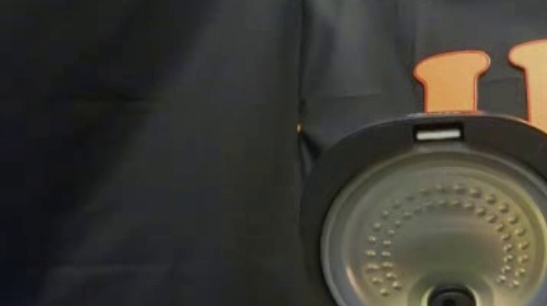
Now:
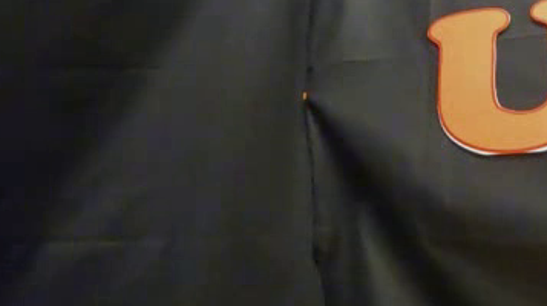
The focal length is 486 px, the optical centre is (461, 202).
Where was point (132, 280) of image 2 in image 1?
[142, 302]
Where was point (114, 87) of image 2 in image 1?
[119, 121]
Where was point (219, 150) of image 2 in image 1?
[220, 180]
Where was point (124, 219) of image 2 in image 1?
[134, 246]
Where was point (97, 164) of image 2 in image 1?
[106, 194]
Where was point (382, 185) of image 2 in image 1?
hidden
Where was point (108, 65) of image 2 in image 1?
[113, 98]
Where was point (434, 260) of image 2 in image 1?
hidden
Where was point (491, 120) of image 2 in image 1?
hidden
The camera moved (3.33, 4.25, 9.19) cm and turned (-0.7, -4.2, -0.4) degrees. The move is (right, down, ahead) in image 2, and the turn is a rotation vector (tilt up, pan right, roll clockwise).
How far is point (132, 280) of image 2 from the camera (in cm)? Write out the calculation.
Same point in image 1: (142, 302)
Lens distortion: too large to triangulate
Depth ~ 67.7 cm
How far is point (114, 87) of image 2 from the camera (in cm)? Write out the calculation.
Same point in image 1: (119, 121)
Lens distortion: too large to triangulate
Depth ~ 65.0 cm
